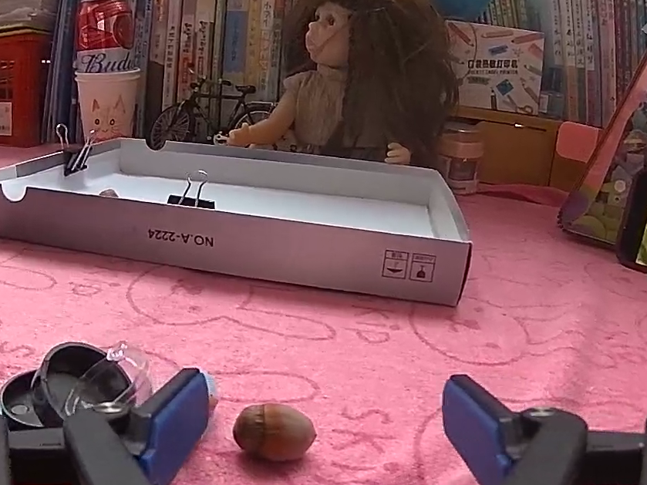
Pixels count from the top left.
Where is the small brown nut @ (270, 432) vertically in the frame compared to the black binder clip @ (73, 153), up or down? Down.
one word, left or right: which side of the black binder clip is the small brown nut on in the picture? Right.
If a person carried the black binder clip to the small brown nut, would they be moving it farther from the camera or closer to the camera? Closer.
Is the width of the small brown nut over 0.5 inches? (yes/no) Yes.
